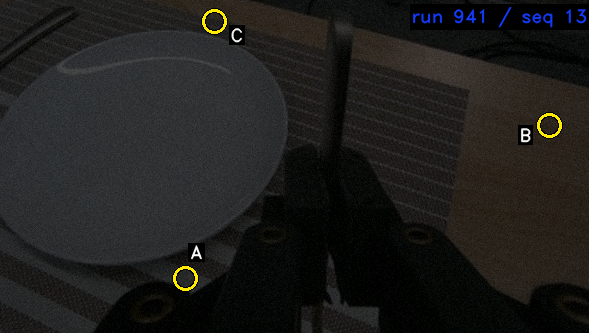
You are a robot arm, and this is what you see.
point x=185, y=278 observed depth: 8.6 in
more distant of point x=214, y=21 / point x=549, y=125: point x=214, y=21
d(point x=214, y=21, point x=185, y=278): 9.6 in
